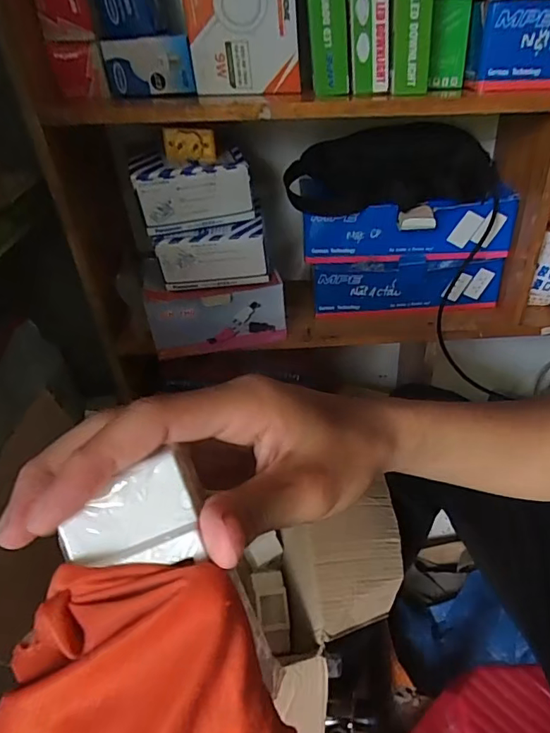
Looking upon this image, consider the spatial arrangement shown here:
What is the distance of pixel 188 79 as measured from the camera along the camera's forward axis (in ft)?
2.045

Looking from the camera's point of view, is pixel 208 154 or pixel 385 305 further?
pixel 385 305

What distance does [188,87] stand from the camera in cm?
62.9

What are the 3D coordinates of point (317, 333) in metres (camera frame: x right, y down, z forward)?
(0.066, -0.048, 0.717)

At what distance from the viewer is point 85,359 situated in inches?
37.07

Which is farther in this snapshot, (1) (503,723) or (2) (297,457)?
(1) (503,723)

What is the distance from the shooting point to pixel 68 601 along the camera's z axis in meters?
0.160

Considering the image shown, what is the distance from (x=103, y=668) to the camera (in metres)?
0.146

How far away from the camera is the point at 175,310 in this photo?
0.660 metres

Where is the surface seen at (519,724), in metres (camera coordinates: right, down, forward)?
(0.255, 0.375, 0.465)

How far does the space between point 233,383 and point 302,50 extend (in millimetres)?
559

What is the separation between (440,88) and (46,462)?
65.6cm

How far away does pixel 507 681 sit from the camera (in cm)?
49.9

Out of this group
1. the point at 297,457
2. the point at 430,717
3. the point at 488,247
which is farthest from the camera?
the point at 488,247

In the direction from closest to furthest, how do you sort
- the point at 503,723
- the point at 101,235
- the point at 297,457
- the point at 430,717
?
the point at 297,457
the point at 503,723
the point at 430,717
the point at 101,235

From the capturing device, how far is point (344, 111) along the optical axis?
566 mm

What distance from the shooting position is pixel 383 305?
75.0 cm

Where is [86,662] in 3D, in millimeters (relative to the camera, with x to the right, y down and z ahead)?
(-54, 87, 147)

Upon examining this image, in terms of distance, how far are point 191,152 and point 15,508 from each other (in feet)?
1.835

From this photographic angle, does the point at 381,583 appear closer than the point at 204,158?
Yes

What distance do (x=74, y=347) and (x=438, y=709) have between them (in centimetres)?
79.3

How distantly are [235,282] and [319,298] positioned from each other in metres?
0.131

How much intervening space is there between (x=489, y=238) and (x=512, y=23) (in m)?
0.247
